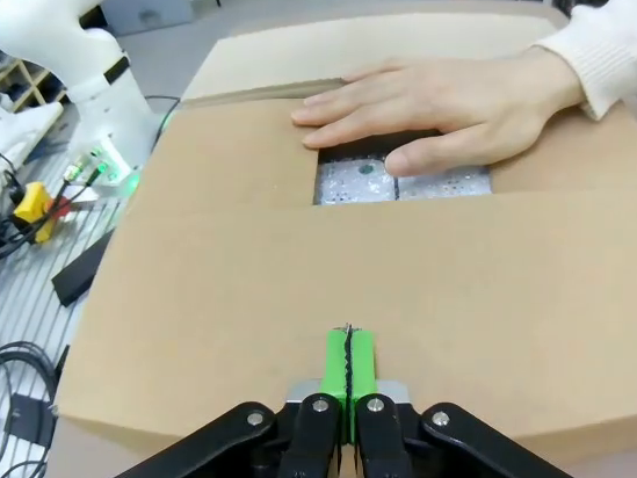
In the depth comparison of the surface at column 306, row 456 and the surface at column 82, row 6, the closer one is the surface at column 306, row 456.
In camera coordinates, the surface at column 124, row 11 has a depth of 3.105 m.
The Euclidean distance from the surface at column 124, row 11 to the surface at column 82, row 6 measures 3.432 m.
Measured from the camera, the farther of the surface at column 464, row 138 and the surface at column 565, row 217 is the surface at column 464, row 138.
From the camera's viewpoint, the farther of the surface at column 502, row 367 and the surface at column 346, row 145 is the surface at column 346, row 145.
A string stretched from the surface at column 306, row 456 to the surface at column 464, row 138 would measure 0.198 m.
